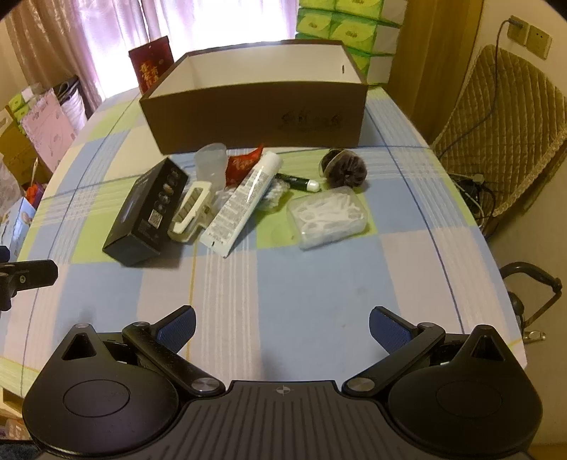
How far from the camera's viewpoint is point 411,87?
704 mm

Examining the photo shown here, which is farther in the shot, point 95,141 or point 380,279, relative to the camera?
point 95,141

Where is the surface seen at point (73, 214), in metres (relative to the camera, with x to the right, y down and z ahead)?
(-0.361, -0.053, 0.355)

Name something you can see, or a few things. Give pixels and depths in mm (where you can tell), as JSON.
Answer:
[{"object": "desk", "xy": [284, 283], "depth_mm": 275}, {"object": "white clip", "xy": [191, 209], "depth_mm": 303}, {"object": "clear cup", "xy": [211, 165]}, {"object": "long white tube", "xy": [245, 202], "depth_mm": 299}, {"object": "big brown box", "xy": [255, 117], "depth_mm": 343}, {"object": "dark scrunchie", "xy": [346, 170], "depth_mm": 314}]

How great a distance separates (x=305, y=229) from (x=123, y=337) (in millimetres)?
227

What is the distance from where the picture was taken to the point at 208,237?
30.5cm

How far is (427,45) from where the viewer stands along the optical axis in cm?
56.2

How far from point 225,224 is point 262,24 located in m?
1.34

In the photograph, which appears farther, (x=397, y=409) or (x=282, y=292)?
(x=282, y=292)

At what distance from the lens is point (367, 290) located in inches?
10.40

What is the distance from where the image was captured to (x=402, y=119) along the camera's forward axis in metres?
0.43

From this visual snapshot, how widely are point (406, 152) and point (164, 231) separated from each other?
37.6 cm

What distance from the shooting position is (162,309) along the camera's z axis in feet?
0.87

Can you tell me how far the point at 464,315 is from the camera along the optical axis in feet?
0.77

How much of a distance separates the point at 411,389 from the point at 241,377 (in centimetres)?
20.8

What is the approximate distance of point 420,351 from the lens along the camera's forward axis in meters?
0.07

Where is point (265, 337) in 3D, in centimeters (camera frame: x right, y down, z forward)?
(-1.5, 9.0, 24.6)

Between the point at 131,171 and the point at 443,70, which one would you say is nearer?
the point at 131,171
